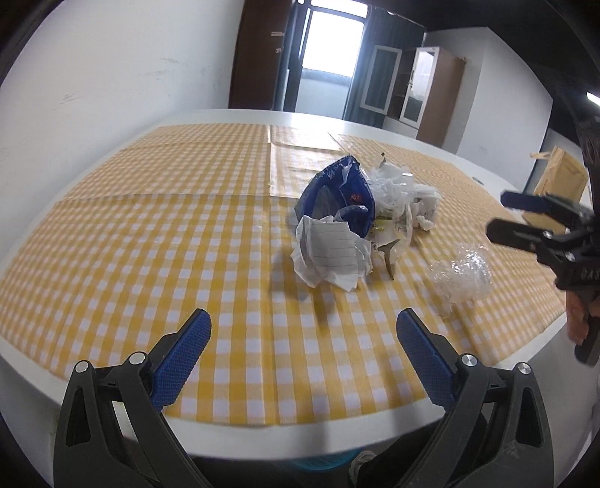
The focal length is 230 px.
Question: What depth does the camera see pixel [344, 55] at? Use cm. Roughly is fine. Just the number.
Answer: 242

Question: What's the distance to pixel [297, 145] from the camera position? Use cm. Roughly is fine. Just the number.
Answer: 50

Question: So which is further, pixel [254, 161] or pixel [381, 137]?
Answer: pixel [381, 137]

